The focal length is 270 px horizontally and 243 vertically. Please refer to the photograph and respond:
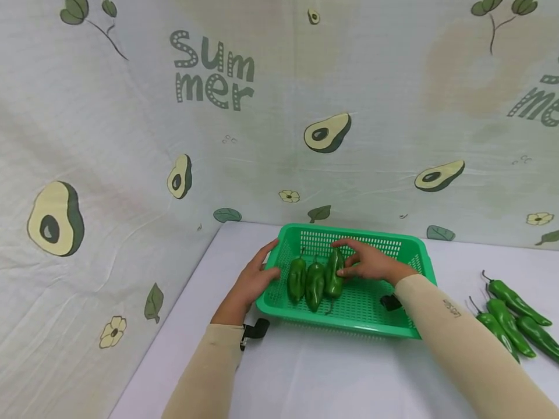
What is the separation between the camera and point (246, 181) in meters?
0.715

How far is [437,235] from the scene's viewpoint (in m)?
0.727

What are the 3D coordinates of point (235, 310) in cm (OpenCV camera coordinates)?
(-7.8, 20.2, 48.7)

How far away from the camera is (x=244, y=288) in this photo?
1.661 feet

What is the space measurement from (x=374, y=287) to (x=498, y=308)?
0.858 feet

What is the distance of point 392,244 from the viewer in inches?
25.71

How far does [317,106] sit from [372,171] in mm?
207

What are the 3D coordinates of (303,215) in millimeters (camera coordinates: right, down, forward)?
(71, 19, 765)

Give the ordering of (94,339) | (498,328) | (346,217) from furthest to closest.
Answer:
(346,217) > (498,328) > (94,339)

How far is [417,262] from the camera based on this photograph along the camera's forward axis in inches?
22.90

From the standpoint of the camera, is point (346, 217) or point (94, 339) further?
point (346, 217)

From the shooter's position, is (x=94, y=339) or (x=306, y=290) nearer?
(x=94, y=339)

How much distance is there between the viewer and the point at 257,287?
20.10 inches

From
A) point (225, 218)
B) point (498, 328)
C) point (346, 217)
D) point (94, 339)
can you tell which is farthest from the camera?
point (225, 218)

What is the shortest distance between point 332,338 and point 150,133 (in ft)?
1.861

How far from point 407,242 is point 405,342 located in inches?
9.48

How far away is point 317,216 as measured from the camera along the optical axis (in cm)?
75.8

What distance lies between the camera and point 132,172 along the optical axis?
0.467 m

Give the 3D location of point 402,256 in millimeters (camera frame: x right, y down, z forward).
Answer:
(303, 129, 630)

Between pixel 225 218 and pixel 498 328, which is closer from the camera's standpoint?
pixel 498 328

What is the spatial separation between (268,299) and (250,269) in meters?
0.077

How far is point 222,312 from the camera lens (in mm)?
487

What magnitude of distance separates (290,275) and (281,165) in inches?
11.55
